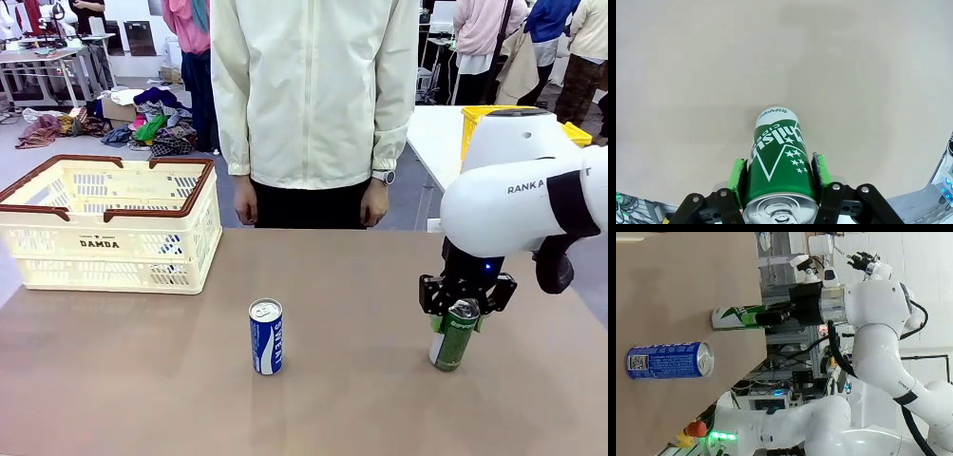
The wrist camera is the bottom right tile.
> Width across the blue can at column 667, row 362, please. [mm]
~50 mm
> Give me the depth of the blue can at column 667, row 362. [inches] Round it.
~22 in
